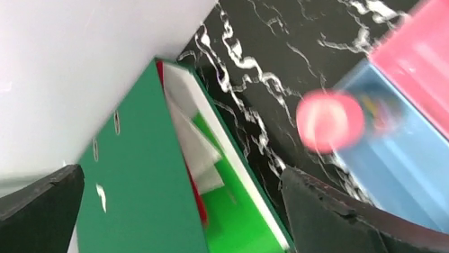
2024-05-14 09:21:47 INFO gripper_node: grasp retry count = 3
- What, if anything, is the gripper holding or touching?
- It does not appear to be holding anything.
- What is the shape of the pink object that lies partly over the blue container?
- The pink object is round.
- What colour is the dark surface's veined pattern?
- The veined pattern is white.
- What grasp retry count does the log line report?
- The log line reports a grasp retry count of 3.
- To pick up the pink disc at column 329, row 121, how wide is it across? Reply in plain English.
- Around 1.9 inches, I'd say.
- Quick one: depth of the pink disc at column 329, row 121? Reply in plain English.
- About 10.0 inches.
